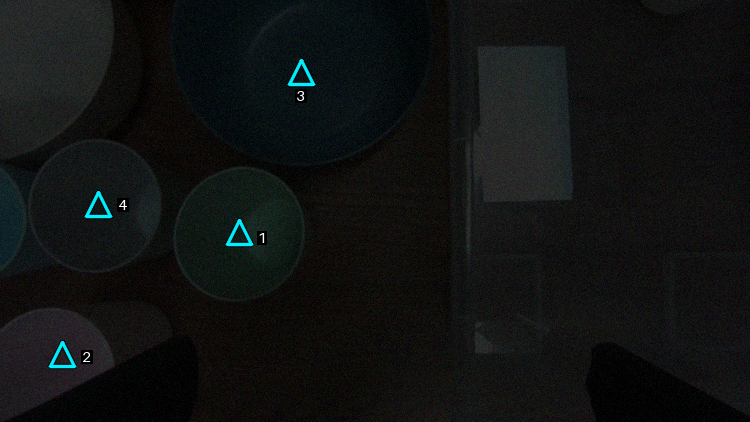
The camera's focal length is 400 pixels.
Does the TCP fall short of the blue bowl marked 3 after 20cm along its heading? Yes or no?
Yes
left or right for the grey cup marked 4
Left
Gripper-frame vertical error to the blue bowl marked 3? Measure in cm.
Up: 3.5cm
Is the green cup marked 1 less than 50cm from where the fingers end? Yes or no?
Yes
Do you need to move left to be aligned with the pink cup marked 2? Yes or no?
Yes
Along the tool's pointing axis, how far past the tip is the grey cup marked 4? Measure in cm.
About 17.8cm
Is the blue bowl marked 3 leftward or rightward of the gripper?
Left
